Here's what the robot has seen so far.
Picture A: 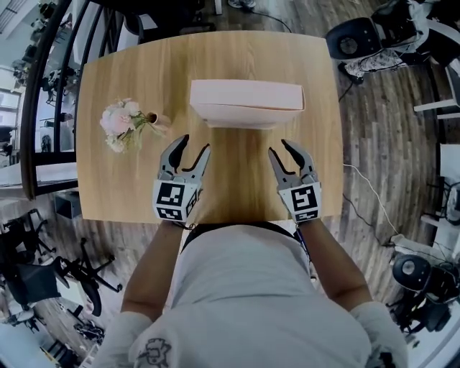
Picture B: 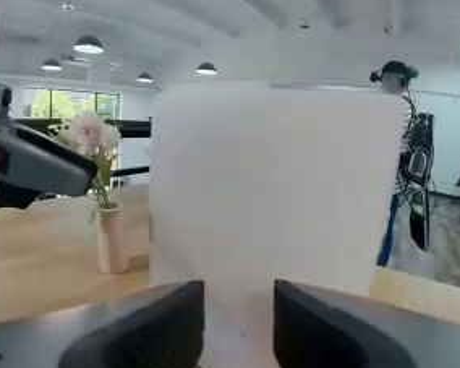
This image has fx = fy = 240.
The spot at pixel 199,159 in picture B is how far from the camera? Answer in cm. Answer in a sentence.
The camera sees the spot at pixel 199,159 in picture B at a depth of 22.4 centimeters.
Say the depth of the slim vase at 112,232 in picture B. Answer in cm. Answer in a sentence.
Relative to the camera, the slim vase at 112,232 in picture B sits at a depth of 42.5 centimeters.
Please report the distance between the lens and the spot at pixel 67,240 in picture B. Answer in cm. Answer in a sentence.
The range from the camera to the spot at pixel 67,240 in picture B is 52.8 centimeters.
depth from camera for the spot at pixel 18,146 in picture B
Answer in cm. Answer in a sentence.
Measured from the camera, the spot at pixel 18,146 in picture B is 16.2 centimeters away.
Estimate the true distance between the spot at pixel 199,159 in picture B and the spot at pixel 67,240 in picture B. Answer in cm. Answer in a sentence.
In the real scene, the spot at pixel 199,159 in picture B and the spot at pixel 67,240 in picture B are separated by 50.3 centimeters, point to point.
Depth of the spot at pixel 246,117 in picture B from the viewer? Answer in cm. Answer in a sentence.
The camera is separated from the spot at pixel 246,117 in picture B by 18.4 centimeters.
